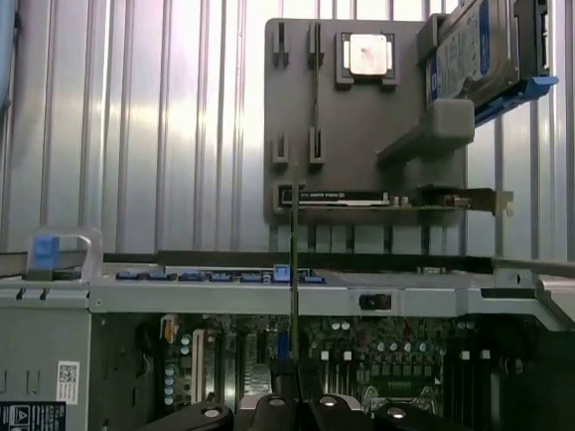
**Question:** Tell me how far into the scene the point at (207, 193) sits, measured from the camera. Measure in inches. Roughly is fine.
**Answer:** The point at (207, 193) is at a depth of 16 in.

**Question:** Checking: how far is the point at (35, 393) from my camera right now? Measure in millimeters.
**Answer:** In camera coordinates, the point at (35, 393) has a depth of 227 mm.

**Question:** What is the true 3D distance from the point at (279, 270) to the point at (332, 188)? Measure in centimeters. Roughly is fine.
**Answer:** The segment joining the point at (279, 270) and the point at (332, 188) has a length of 16 cm.

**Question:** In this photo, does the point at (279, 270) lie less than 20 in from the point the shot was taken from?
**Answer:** yes

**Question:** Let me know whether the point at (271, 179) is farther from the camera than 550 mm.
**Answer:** no

